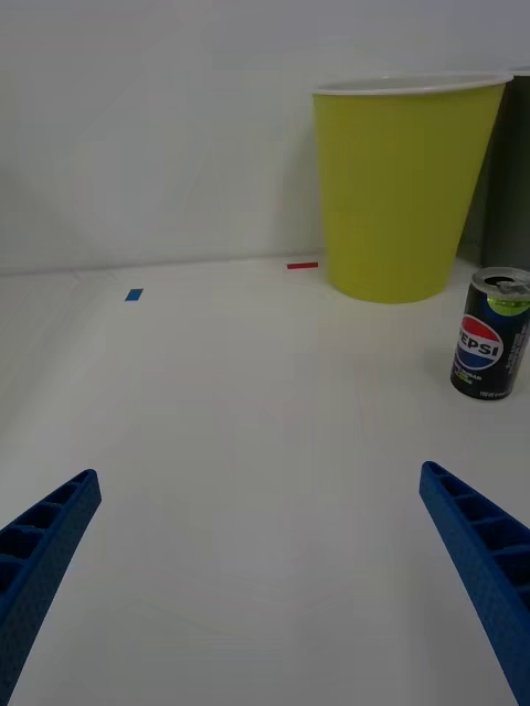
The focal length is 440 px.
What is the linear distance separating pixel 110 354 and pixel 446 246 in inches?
16.05

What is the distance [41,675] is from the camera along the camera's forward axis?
8.94 inches

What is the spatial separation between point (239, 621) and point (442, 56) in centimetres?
64.1

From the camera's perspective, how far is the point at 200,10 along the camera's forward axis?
506mm

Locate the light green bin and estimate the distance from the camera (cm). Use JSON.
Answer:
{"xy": [403, 189], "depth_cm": 44.9}

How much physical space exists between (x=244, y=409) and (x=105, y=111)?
0.453m

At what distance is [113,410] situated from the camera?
40.7cm

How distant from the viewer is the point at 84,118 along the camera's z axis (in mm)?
573

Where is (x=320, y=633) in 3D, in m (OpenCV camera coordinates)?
(0.031, 0.151, 0.232)

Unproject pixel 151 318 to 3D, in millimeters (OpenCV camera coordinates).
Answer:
(-143, -47, 556)

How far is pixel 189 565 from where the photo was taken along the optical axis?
271mm

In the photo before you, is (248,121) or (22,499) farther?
(248,121)

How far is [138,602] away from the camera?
254 millimetres

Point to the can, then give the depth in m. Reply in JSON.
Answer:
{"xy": [490, 348], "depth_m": 0.346}

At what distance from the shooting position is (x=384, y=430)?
35.6cm

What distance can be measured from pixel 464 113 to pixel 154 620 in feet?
1.579

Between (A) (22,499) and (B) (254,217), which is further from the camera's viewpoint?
(B) (254,217)

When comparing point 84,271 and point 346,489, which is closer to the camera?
point 346,489

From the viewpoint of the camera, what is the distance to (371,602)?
0.798 ft
